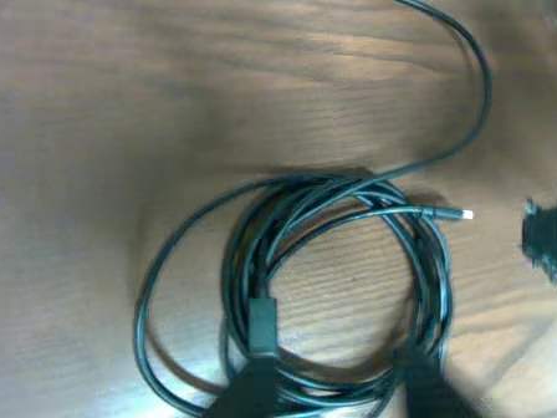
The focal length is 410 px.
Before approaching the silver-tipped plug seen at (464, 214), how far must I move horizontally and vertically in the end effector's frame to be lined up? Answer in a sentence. To center the silver-tipped plug seen at (464, 214) on the tool axis, the gripper moves 8.7 centimeters to the right and 4.1 centimeters down.
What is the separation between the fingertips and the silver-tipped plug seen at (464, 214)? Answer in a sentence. The gap from the gripper tips to the silver-tipped plug seen at (464, 214) is around 20.1 centimeters.
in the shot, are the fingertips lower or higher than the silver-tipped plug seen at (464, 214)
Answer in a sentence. In the shot, the fingertips appear lower than the silver-tipped plug seen at (464, 214).
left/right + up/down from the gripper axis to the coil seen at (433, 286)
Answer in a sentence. The sideways and vertical offset from the gripper's axis to the coil seen at (433, 286) is 6.2 centimeters to the right and 7.4 centimeters down.
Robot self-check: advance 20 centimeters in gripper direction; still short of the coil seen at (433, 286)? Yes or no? No
